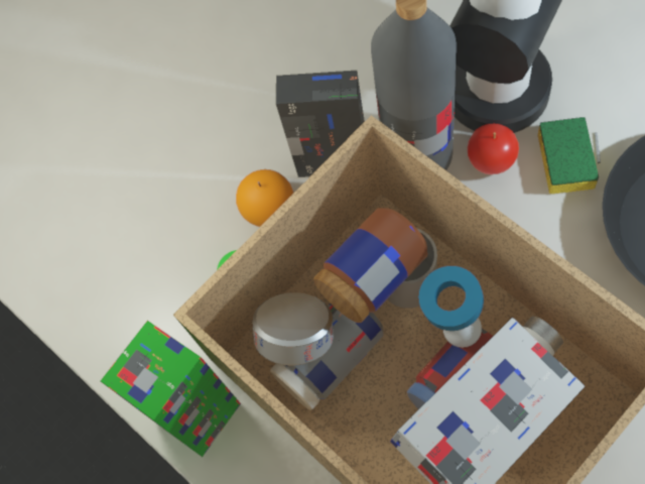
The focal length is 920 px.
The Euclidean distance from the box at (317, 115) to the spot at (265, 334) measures 25.4 centimeters.
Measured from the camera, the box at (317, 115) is 102.9 centimeters away.
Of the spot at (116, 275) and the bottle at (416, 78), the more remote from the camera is the spot at (116, 275).
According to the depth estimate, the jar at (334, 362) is 100.2 centimeters from the camera.
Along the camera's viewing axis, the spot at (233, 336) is 106.8 centimeters out.
